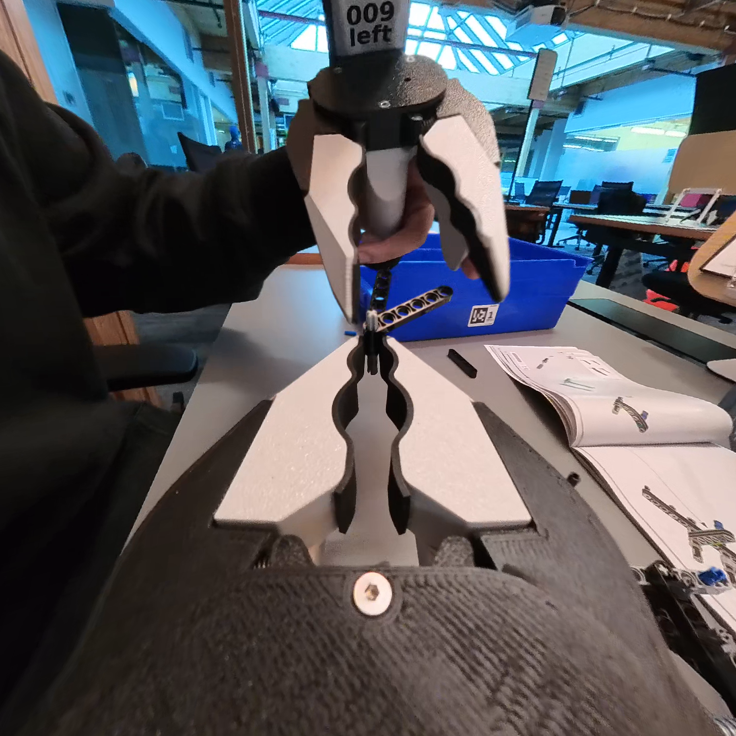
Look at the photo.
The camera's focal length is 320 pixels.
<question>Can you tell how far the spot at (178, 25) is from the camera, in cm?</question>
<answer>The camera is 487.7 cm from the spot at (178, 25).</answer>
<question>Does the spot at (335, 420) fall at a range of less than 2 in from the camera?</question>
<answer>no</answer>
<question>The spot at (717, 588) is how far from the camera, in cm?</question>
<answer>The spot at (717, 588) sits about 14.2 cm away.</answer>
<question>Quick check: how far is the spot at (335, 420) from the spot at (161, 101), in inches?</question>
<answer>That's roughly 262.8 in.</answer>
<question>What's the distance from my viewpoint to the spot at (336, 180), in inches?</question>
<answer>6.0 in or so.</answer>
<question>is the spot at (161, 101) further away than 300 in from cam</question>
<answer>no</answer>
